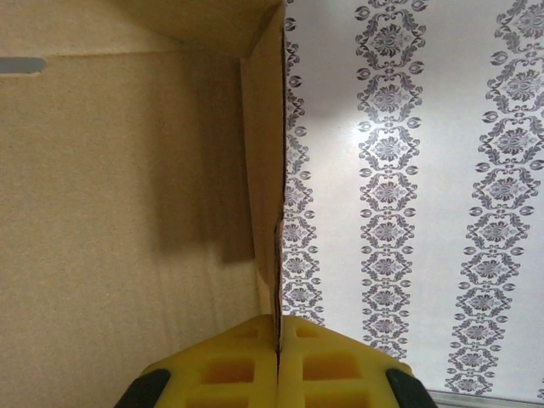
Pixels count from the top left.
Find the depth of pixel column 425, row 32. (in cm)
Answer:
34.0 centimeters
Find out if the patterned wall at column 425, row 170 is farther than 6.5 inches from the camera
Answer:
yes
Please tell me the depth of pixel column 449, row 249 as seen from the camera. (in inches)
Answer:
17.7 inches
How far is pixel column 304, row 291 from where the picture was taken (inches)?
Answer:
21.2 inches
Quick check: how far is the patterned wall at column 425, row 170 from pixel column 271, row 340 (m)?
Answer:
0.388 meters
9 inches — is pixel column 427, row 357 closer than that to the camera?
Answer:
no
